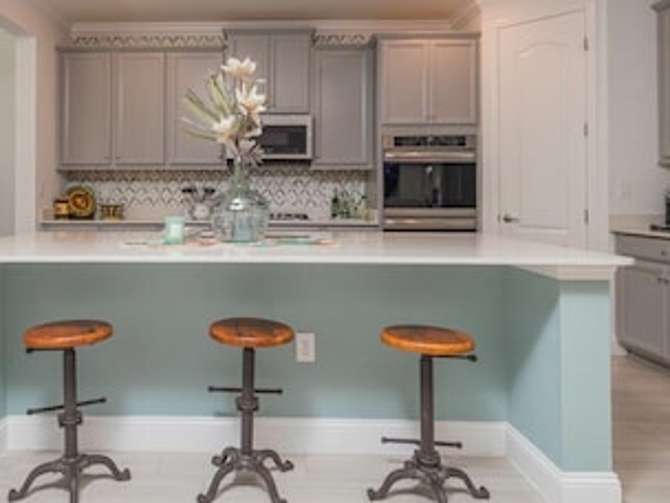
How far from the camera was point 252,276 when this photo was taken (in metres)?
2.38

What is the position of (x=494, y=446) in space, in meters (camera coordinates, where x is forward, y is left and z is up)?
(2.60, -0.61, -0.77)

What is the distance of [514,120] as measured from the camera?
4396 millimetres

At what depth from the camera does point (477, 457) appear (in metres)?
2.57

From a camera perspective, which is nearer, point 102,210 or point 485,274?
point 485,274

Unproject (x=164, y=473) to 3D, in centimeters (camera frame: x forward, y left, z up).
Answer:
(223, 67, -84)

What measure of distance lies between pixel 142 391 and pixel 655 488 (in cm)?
197

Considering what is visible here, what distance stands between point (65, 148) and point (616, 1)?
418cm

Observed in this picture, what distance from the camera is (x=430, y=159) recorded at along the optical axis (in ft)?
14.8

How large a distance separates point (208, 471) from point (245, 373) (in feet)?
1.53

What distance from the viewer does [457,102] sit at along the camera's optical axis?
14.9 feet

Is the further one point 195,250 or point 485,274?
point 485,274

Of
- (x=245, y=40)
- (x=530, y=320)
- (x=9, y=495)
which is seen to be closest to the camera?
(x=9, y=495)

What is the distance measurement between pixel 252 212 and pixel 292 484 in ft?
3.35

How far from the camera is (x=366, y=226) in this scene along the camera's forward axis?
4.66m

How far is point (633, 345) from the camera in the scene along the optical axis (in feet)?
13.3

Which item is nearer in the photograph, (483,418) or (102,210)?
(483,418)

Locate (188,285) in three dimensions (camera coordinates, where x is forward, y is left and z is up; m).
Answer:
(2.36, 0.63, -0.14)

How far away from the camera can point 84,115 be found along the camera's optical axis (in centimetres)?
443

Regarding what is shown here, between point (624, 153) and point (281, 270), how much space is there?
110 inches

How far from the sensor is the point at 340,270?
2.42 meters

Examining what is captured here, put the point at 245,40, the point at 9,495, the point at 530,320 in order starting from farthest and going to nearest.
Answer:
the point at 245,40 > the point at 530,320 > the point at 9,495

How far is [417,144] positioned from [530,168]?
0.80 metres
